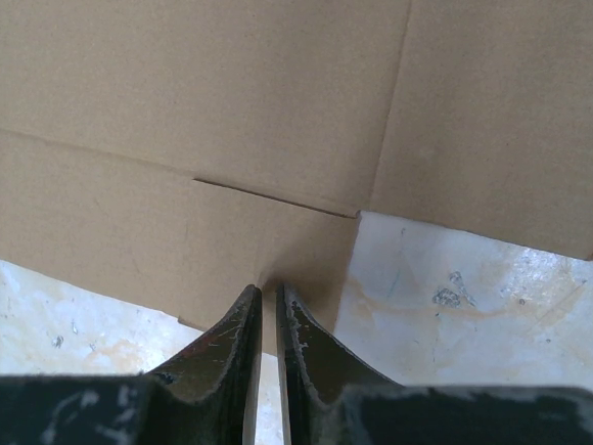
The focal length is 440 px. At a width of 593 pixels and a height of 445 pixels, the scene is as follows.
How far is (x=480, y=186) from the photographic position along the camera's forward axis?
12.3 cm

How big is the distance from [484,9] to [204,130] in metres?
0.087

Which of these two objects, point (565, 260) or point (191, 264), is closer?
point (565, 260)

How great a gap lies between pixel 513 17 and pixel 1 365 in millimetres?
260

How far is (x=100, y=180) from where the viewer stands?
16.4 centimetres

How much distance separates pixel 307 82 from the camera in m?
0.131

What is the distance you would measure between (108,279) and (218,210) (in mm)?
62

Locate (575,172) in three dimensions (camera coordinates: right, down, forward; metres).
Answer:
(0.071, -0.013, 0.115)

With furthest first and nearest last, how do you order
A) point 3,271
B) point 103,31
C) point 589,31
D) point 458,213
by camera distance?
point 3,271
point 103,31
point 458,213
point 589,31

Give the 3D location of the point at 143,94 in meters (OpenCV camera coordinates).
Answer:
(-0.052, -0.043, 0.149)

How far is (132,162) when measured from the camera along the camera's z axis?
0.516 ft

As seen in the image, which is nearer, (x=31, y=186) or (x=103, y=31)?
(x=103, y=31)

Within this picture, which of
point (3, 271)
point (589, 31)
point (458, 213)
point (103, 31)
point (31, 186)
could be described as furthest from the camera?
point (3, 271)

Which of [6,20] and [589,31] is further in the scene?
[6,20]

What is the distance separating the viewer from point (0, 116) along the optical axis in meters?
0.172

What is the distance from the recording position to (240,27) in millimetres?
133

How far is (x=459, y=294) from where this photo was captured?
0.133 m

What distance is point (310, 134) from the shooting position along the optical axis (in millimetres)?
134

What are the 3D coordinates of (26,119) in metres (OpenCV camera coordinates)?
(-0.105, -0.040, 0.168)

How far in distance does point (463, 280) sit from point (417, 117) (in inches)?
1.95

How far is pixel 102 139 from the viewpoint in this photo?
15.9 cm

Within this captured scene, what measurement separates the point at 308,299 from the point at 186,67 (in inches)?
3.36
